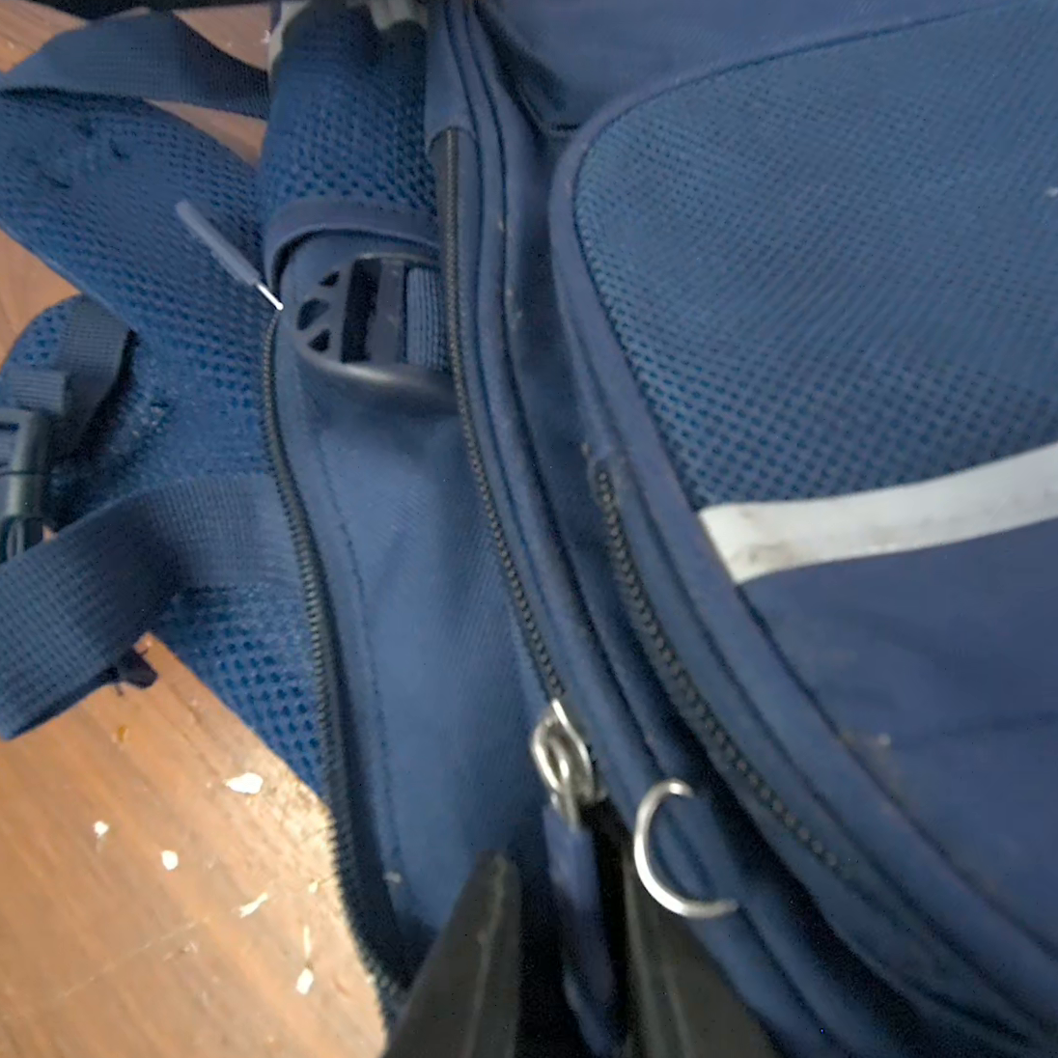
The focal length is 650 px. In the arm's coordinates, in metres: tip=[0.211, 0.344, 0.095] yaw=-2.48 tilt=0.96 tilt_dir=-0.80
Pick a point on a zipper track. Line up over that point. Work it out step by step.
Zipper track: at (496, 499)
Spot straight below the gripper: (526, 880)
Error right in the image ≈ -0.002 m
Error up in the image ≈ 0.047 m
Image right, in the arm's axes = (cos(yaw), sin(yaw)) = (cos(-2.48), sin(-2.48)) = (-0.789, -0.614)
Image up, in the arm's axes = (-sin(yaw), cos(yaw)) = (0.614, -0.789)
Move = error right × image right + error up × image up = -0.002 × (-0.789, -0.614) + 0.047 × (0.614, -0.789) = (0.030, -0.036) m
Goal = tip + move = (0.211, 0.344) + (0.030, -0.036) = (0.241, 0.308) m
Length of the move = √(0.030² + (-0.036)²) = 0.047 m
Lined up before moving (within 0.02 m)? 0.047 ≥ 0.02, so no
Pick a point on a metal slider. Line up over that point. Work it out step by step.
Metal slider: at (559, 755)
Spot straight below the gripper: (526, 880)
Error right in the image ≈ 0.006 m
Error up in the image ≈ 0.014 m
Image right, in the arm's axes = (cos(yaw), sin(yaw)) = (cos(-2.48), sin(-2.48)) = (-0.789, -0.614)
Image up, in the arm's axes = (-sin(yaw), cos(yaw)) = (0.614, -0.789)
Move = error right × image right + error up × image up = 0.006 × (-0.789, -0.614) + 0.014 × (0.614, -0.789) = (0.004, -0.015) m
Goal = tip + move = (0.211, 0.344) + (0.004, -0.015) = (0.215, 0.329) m
Length of the move = √(0.004² + (-0.015)²) = 0.016 m
Lined up before moving (within 0.02 m)? 0.016 < 0.02, so yes
